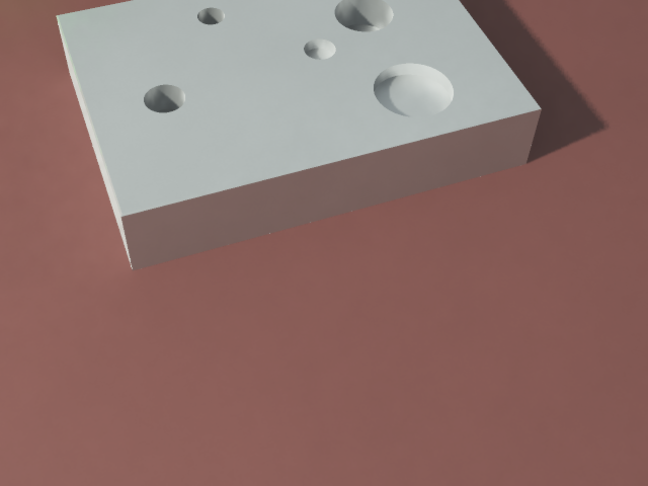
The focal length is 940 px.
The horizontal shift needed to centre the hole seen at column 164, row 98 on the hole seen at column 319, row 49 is 5.4 cm.
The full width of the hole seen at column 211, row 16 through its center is 0.9 cm.
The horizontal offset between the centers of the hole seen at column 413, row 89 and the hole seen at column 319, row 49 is 3.5 cm.
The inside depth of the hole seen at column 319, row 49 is 0.4 cm.
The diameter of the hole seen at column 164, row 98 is 1.3 cm.
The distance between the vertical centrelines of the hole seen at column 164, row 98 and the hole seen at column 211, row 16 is 4.2 cm.
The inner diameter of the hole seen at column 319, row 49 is 1.0 cm.
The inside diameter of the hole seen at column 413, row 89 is 2.5 cm.
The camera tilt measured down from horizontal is 51 deg.
